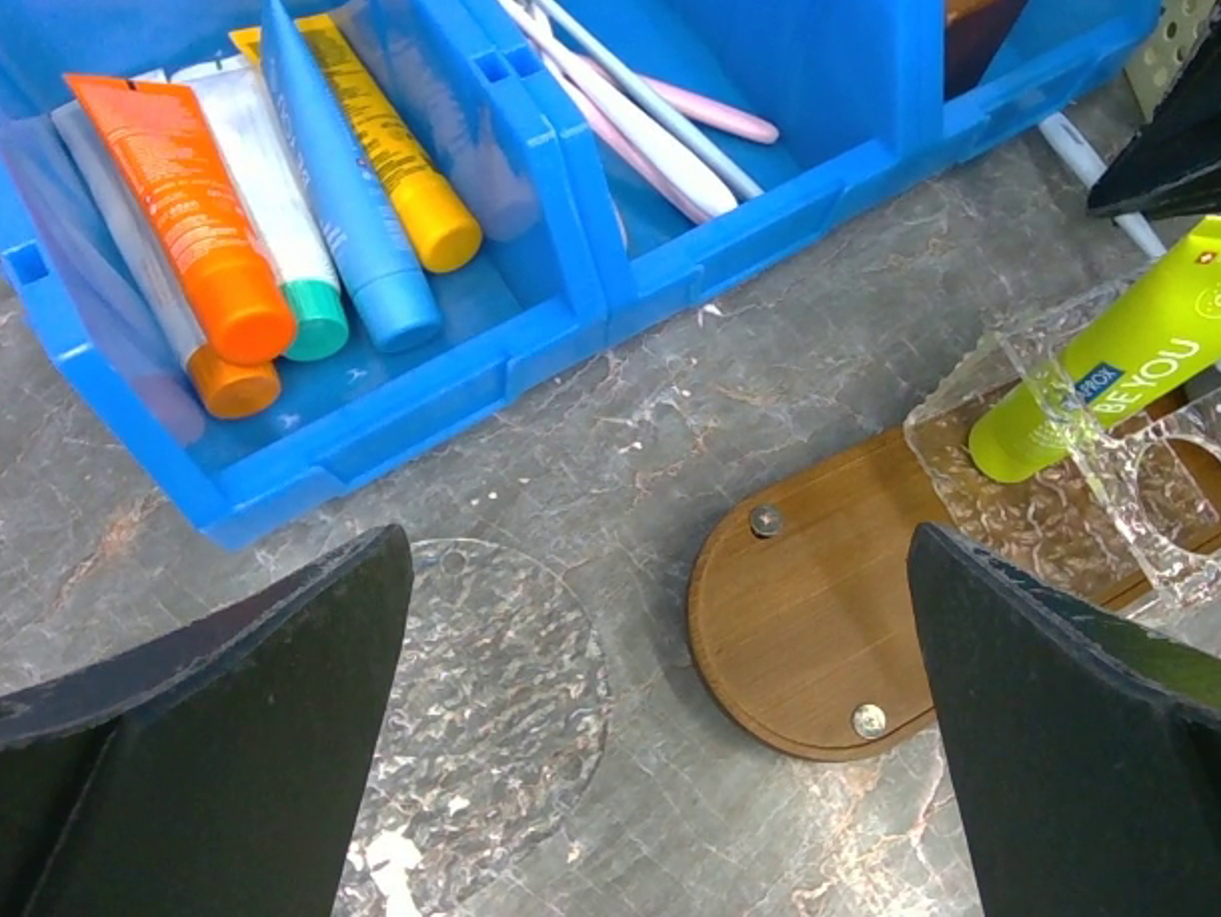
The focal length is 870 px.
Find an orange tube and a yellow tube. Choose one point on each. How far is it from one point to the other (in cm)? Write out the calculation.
Orange tube: pixel (147, 115), depth ≈ 32.9 cm
Yellow tube: pixel (441, 227), depth ≈ 33.8 cm
Difference across the image ≈ 11.9 cm
Depth difference = 33.8 − 32.9 = 0.9 cm
Distance = √(difference across the image² + depth difference²) = √(11.9² + 0.9²) = 11.9 cm
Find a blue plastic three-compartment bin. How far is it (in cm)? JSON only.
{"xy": [801, 37], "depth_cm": 36.2}
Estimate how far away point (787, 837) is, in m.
0.306
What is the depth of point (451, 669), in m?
0.310
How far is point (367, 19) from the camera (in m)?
0.347
